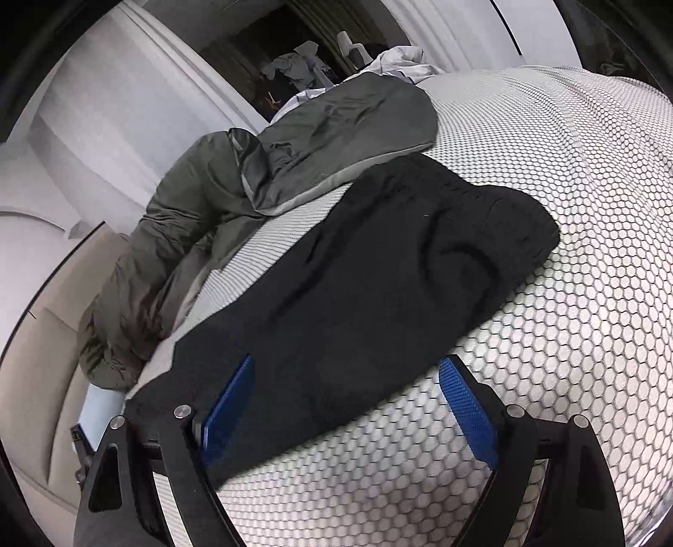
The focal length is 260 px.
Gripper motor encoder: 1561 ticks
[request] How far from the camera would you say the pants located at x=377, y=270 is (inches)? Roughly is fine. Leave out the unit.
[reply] 9
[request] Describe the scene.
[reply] A dark pair of pants or similar garment lies across a bed with a white and black honeycomb-patterned cover, with a bunched grey-green blanket or quilt beyond it. A beige padded headboard is on the left, and pale curtains hang in the background. Two gripper fingers with blue pads reach in from the bottom.
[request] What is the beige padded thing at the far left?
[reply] A headboard
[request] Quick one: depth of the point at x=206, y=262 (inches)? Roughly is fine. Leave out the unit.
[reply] 30
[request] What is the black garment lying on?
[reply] A bed with a honeycomb-patterned cover
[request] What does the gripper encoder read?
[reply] 1561 ticks
